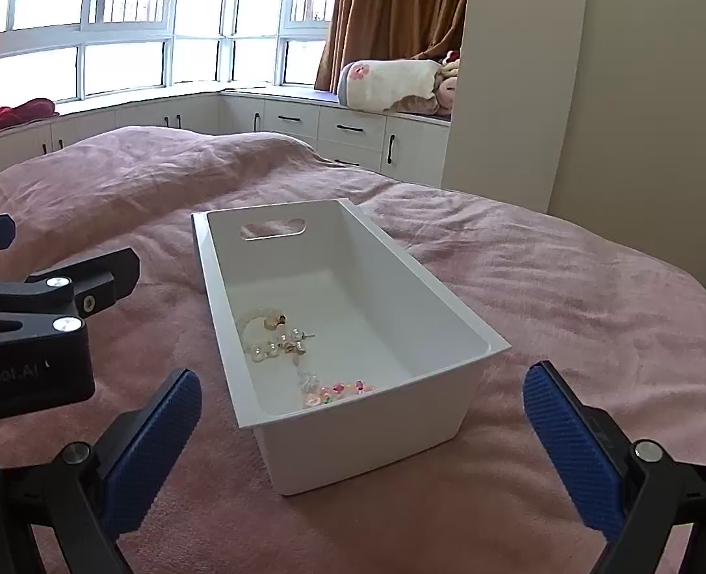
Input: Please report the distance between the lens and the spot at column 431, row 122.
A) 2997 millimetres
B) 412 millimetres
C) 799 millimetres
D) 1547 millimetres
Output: D
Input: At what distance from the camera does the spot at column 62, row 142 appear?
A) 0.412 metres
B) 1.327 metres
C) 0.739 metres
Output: B
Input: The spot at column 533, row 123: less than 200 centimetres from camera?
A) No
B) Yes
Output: B
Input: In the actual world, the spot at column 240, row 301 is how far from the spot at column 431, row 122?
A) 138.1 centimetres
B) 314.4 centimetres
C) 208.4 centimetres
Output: A
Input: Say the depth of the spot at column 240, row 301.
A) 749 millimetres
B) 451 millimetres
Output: B
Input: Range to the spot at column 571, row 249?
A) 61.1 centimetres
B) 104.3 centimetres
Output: A
